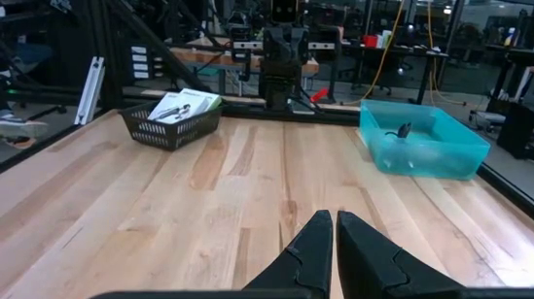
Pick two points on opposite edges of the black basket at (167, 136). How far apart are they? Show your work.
Actual size: about 14.7 cm
Edge pixels: (126, 123), (214, 130)
Size in the image = sqrt((214 - 126)^2 + (130 - 123)^2) = 88 px
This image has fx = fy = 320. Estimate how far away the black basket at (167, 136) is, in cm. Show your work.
Depth = focal length * actual size / size in the image = 320 * 14.7 / 88 = 53.5 cm
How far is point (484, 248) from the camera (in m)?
0.376
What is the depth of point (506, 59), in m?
3.578
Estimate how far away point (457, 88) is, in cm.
451.4
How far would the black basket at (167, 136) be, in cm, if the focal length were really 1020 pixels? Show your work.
Depth = focal length * actual size / size in the image = 1020 * 14.7 / 88 = 170.4 cm
